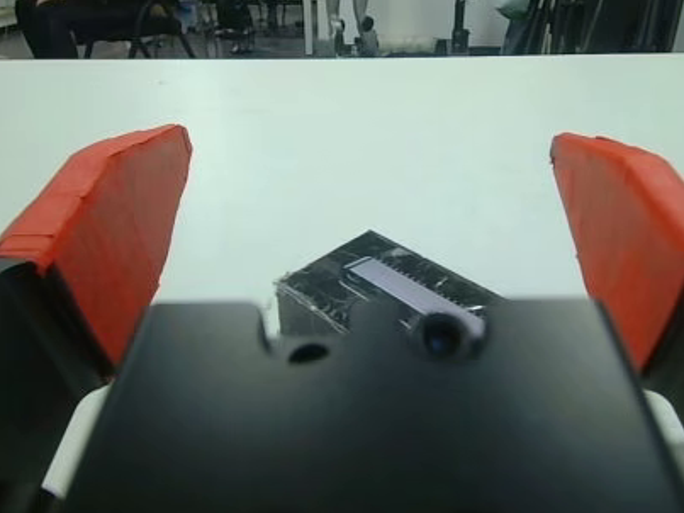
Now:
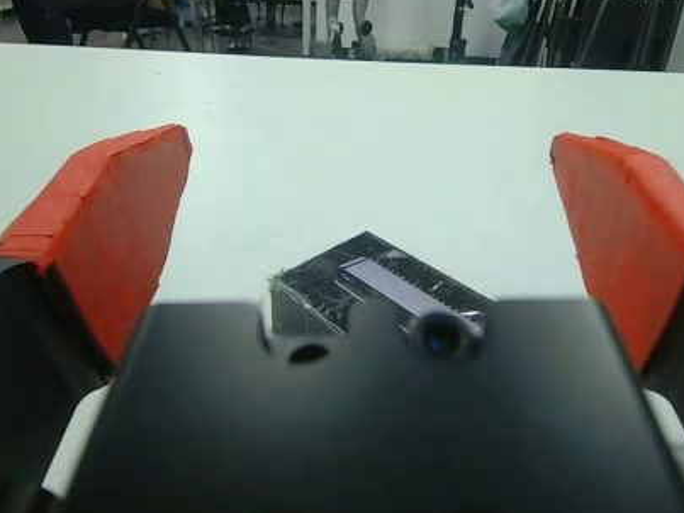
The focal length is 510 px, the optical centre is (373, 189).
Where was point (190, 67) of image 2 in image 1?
[193, 73]
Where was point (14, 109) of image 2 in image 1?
[20, 125]
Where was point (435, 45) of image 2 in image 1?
[438, 37]
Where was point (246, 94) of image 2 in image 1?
[248, 98]
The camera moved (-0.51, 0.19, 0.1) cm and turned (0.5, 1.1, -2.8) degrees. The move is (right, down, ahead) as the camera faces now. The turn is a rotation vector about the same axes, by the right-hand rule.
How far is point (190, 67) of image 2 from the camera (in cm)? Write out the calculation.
In image 1: (193, 73)
Lens distortion: small
Without the rotation = (193, 73) rotated by (-0.5, -1.1, 2.8) degrees = (188, 68)
Parallax in x = 188 − 190 = -2 px, too small to triangulate
Depth ≈ 68.8 cm
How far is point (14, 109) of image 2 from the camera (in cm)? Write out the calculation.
In image 1: (20, 125)
Lens distortion: small
Without the rotation = (20, 125) rotated by (-0.5, -1.1, 2.8) degrees = (9, 111)
Parallax in x = 9 − 14 = -5 px, too small to triangulate
Depth ≈ 50.5 cm
